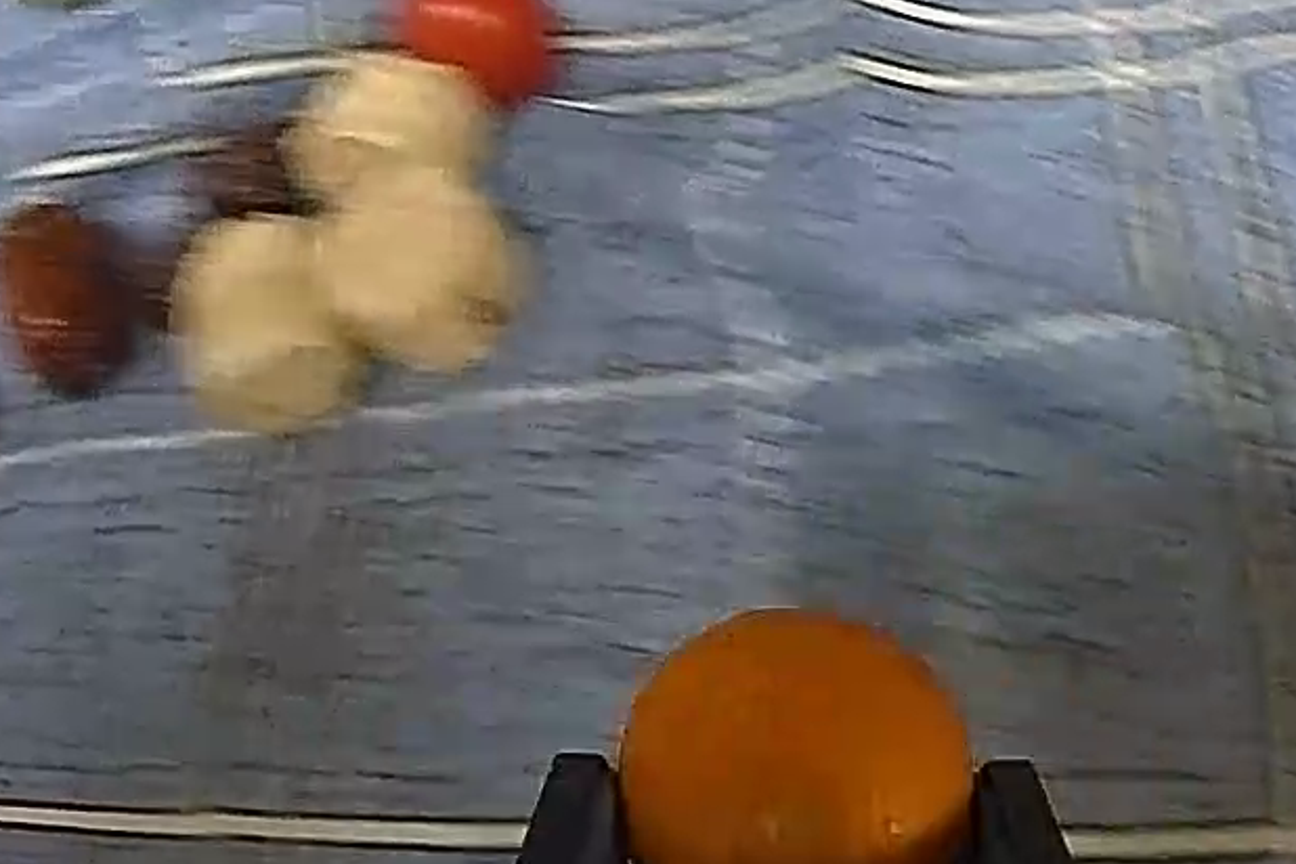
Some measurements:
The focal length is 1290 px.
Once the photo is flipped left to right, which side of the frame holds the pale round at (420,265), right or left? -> Right
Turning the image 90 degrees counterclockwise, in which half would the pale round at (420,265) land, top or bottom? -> Bottom
